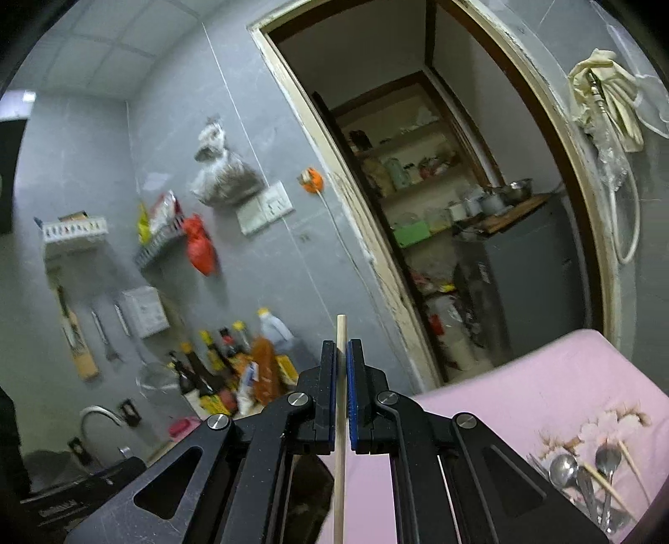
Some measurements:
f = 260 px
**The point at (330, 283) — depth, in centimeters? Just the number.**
68.4

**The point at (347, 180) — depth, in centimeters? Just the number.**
63.6

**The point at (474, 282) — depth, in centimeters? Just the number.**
120.8

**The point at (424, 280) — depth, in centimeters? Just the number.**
183.2

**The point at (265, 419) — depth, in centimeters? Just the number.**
6.7

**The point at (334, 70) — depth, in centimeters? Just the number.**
153.9

